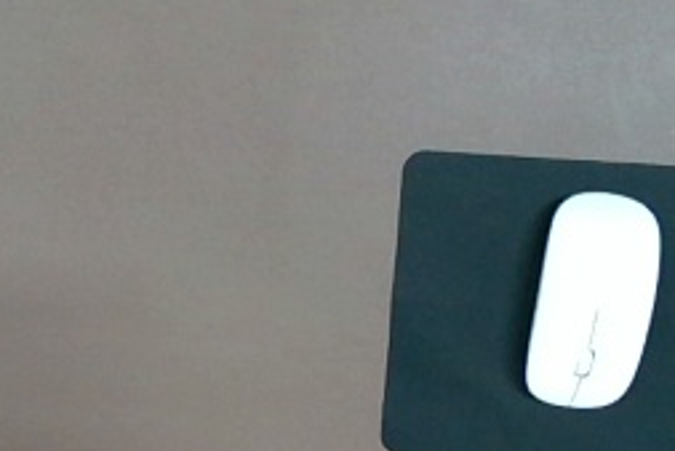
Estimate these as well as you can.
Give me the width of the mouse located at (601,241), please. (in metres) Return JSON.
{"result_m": 0.056}
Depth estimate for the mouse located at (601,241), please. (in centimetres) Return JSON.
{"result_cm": 51.5}
